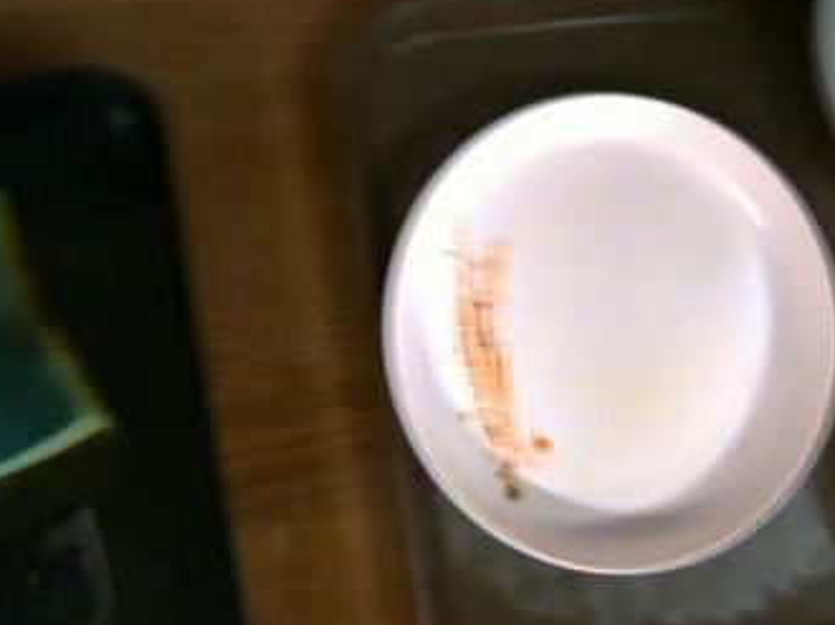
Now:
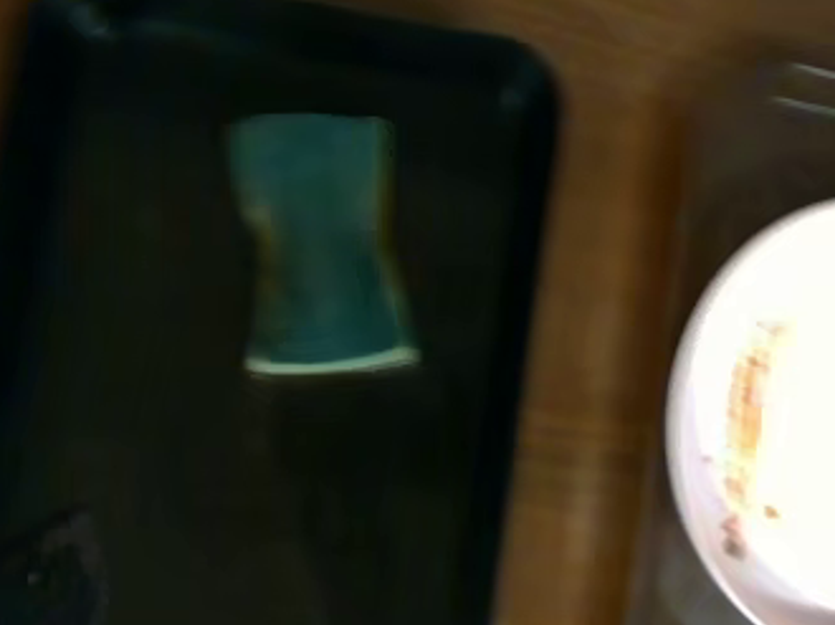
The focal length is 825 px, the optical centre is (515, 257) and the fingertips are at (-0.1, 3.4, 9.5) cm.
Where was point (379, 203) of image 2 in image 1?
[19, 277]
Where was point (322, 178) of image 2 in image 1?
out of view
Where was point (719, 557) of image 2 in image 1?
[496, 513]
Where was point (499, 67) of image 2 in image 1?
[89, 99]
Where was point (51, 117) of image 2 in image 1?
out of view
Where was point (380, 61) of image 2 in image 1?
out of view
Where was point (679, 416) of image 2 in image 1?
[404, 386]
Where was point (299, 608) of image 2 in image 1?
out of view
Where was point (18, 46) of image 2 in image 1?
out of view
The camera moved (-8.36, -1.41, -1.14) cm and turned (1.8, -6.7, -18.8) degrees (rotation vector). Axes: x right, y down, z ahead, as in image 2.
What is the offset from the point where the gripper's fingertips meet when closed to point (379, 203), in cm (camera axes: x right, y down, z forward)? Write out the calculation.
Same point in image 1: (19, 277)
Lens distortion: small
Corrected for the turn = (19, 277) rotated by (-1.8, 6.7, 18.8) degrees = (156, 164)
Shift in x = 156 − 379 = -223 px
Pixels from centre = 156 − 515 = -359 px
Depth = (focal length × move right − pixels from centre × move ahead) / shift = (825 × (-8.36) − (-359) × (-1.14)) / (-223) = (-6897 − 409.26) / (-223) = -7306.26 / (-223) = 32.8 cm
Right of the camera = (x − centre x) × depth / focal length = (379 − 515) × 32.8 / 825 = -5.4 cm
Down from the camera = (y − centre y) × depth / focal length = (203 − 257) × 32.8 / 825 = -2.1 cm
Offset = (right, down, depth) − fingertips = (-5.4, -2.1, 32.8) − (-0.1, 3.4, 9.5) = (-5.3, -5.5, 23.3) cm
Between the fingers? no
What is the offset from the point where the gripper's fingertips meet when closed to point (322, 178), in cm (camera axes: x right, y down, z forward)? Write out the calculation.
Same point in image 1: out of view, so can't triangulate
Depth by eye ≈ 31.5 cm
Right of the camera = (x − centre x) × depth / focal length = (322 − 515) × 31.5 / 825 = -7.4 cm
Down from the camera = (y − centre y) × depth / focal length = (178 − 257) × 31.5 / 825 = -3.0 cm
Offset = (right, down, depth) − fingertips = (-7.4, -3.0, 31.5) − (-0.1, 3.4, 9.5) = (-7.3, -6.4, 22.0) cm
Between the fingers? no
